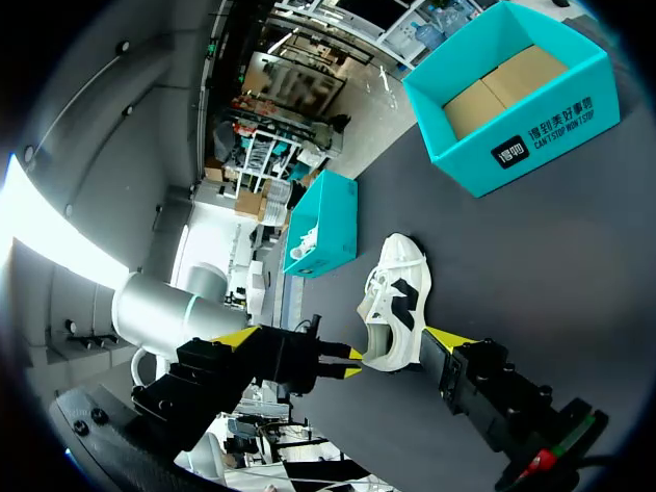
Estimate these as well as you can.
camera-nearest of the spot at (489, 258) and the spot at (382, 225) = spot at (489, 258)
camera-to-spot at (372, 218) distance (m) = 0.64
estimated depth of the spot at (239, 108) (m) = 2.62
